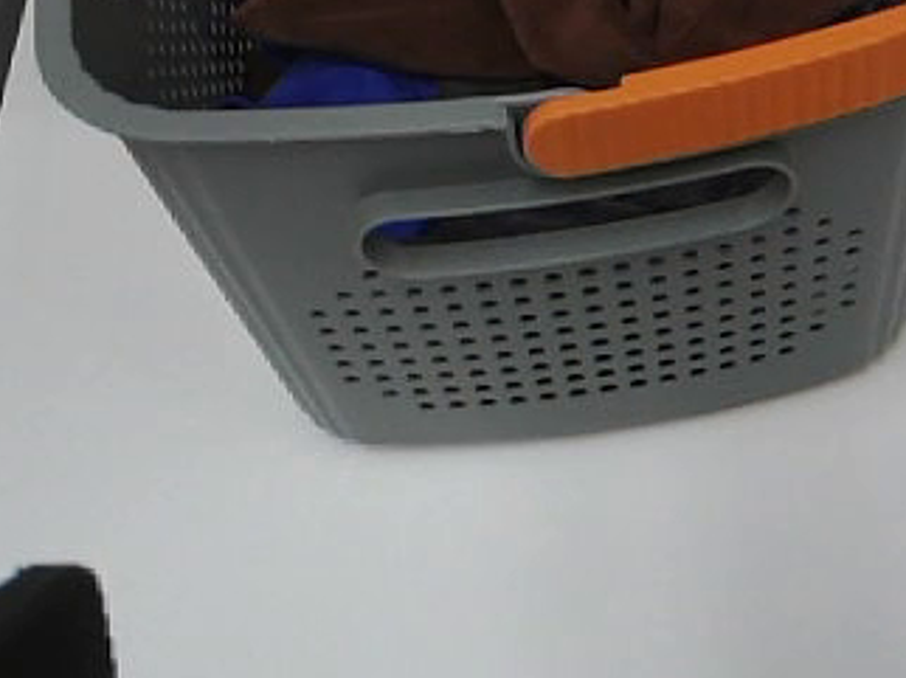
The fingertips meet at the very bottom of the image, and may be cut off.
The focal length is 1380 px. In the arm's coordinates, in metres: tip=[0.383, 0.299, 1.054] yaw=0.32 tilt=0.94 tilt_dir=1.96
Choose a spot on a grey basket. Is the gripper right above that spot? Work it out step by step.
Grey basket: at (597, 302)
Spot straight below the gripper: below the image
Error right in the image: about -0.031 m
Error up in the image: about 0.183 m
Image right, in the arm's axes = (cos(yaw), sin(yaw)) = (cos(0.32), sin(0.32)) = (0.949, 0.315)
Image up, in the arm's axes = (-sin(yaw), cos(yaw)) = (-0.315, 0.949)
Move = error right * image right + error up * image up = -0.031 * (0.949, 0.315) + 0.183 * (-0.315, 0.949) = (-0.087, 0.164) m
Target = tip + move = (0.383, 0.299) + (-0.087, 0.164) = (0.296, 0.463) m
Distance to move = sqrt((-0.087)^2 + 0.164^2) = 0.186 m
Lined up (within 0.02 m)? 0.186 >= 0.02, so no
